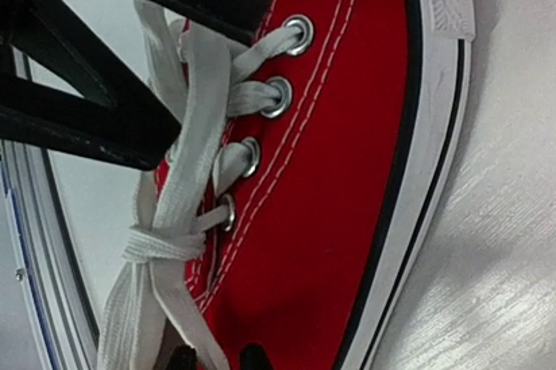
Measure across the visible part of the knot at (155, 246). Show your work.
Real size: about 1.7 cm
Edges: (128, 243), (201, 252)
Size in the image = sqrt((201 - 128)^2 + (252 - 243)^2) = 74 px
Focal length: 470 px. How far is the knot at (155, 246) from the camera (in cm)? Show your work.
Distance from the camera = focal length * real size / size in the image = 470 * 1.7 / 74 = 10.8 cm
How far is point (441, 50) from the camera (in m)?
0.099
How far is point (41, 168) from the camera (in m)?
0.362
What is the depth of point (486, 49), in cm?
11.0
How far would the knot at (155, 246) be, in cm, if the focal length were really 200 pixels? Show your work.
Distance from the camera = focal length * real size / size in the image = 200 * 1.7 / 74 = 4.6 cm
